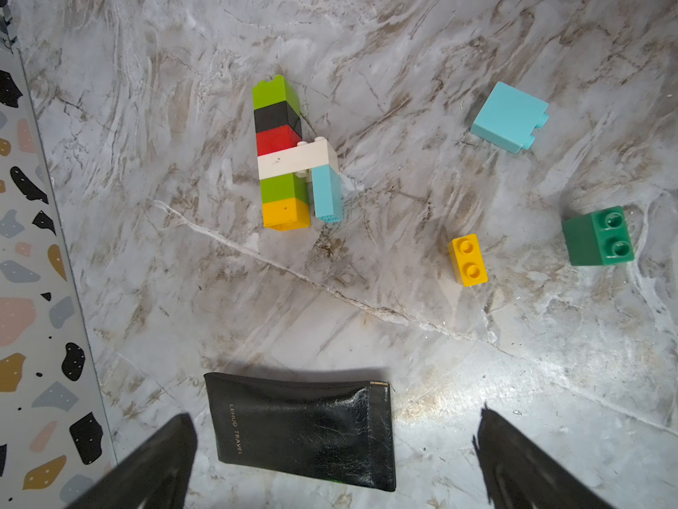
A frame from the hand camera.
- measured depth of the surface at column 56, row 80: 0.373 m
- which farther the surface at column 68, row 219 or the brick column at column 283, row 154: the surface at column 68, row 219
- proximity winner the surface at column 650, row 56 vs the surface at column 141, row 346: the surface at column 650, row 56
